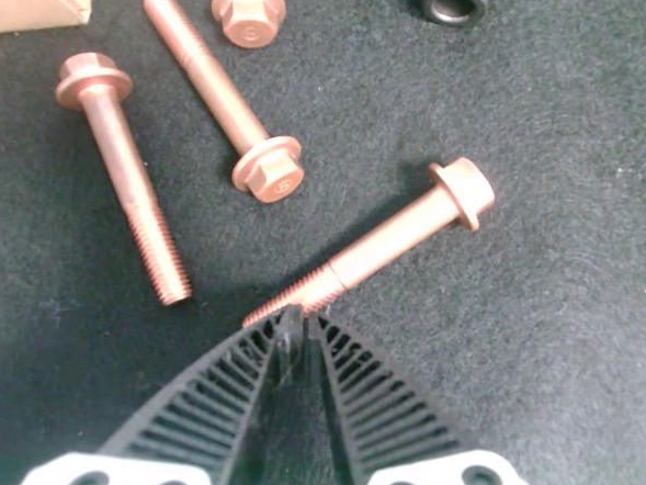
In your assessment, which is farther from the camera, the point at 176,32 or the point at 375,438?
the point at 176,32

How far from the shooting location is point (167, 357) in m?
0.147

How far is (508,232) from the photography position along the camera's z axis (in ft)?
0.477

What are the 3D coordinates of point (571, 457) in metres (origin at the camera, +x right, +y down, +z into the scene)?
(0.067, 0.058, 0.135)

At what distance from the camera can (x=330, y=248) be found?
0.148 metres

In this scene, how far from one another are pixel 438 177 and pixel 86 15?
0.126m

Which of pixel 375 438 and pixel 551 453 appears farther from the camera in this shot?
pixel 551 453

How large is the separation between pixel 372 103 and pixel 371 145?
1.3 centimetres

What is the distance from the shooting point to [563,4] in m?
0.154

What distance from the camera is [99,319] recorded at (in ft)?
0.492

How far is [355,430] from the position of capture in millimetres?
89

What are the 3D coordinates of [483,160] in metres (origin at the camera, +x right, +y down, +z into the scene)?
(0.048, -0.024, 0.149)

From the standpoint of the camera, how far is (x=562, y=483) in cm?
13.4

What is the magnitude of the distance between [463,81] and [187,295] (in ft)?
0.342

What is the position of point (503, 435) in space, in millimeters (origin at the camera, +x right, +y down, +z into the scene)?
(49, 53, 137)

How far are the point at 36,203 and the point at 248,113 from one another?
74mm

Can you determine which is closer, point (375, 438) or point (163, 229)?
point (375, 438)

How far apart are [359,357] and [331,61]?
0.314 ft

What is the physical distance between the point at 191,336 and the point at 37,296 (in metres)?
0.050

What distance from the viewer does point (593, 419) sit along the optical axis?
13.6cm

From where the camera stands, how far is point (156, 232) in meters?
0.139
